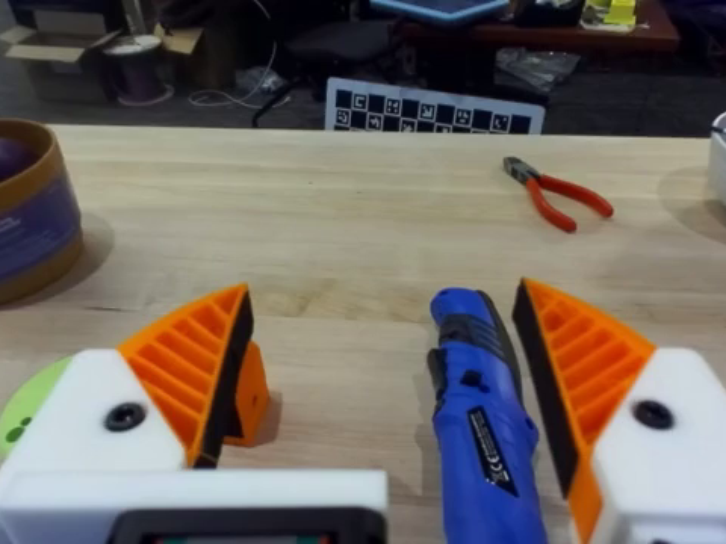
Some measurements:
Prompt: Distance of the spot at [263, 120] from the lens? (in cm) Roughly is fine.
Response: roughly 278 cm

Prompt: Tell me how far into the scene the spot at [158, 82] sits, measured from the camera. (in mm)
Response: roughly 3052 mm

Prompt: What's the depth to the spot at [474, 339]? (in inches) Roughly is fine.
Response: roughly 13 in

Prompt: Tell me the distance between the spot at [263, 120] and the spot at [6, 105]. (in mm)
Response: roughly 1478 mm

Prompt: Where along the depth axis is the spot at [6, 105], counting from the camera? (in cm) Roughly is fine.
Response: roughly 305 cm

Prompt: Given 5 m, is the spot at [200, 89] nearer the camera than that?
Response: yes

